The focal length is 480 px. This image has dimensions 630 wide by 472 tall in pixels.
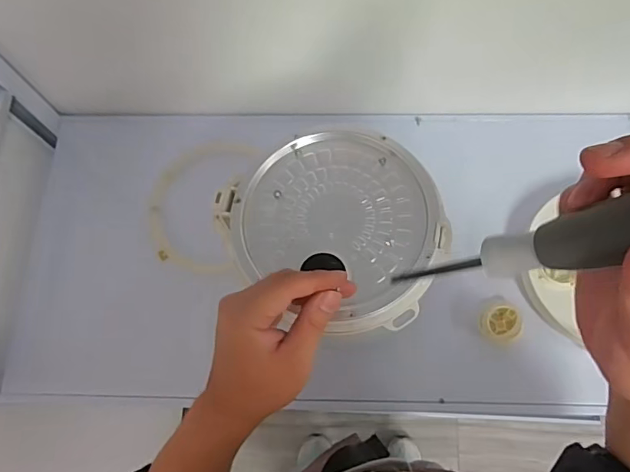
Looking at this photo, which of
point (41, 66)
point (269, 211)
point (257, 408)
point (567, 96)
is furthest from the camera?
point (567, 96)

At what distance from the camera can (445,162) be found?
68.9 cm

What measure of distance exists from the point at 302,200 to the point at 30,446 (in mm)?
597

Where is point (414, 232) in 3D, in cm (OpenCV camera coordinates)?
(9.1, -0.3, 43.4)

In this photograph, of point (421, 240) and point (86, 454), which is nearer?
point (421, 240)

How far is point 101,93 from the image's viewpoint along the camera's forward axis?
69.2 cm

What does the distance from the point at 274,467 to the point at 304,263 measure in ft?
3.61

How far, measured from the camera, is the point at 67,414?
0.79 meters

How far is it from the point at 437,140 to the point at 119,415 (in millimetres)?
718

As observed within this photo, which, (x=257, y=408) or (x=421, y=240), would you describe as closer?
(x=257, y=408)

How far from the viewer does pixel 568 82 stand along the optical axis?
29.56 inches

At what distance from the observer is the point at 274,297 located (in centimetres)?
33.0

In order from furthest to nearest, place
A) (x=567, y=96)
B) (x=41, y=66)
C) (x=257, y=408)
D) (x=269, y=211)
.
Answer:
(x=567, y=96) > (x=41, y=66) > (x=269, y=211) > (x=257, y=408)

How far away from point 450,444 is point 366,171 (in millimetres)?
1234

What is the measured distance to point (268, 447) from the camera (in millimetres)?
1339

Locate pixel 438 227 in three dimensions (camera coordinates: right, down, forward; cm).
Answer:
(11.2, -0.8, 43.0)

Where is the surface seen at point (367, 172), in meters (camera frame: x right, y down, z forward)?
(0.051, -0.060, 0.457)

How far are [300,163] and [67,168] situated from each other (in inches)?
18.14

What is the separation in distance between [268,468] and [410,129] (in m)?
1.05

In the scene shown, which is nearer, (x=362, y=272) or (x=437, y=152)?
(x=362, y=272)

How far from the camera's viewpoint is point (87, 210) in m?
0.78

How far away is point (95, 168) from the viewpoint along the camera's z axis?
781mm

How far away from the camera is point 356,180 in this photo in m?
0.46
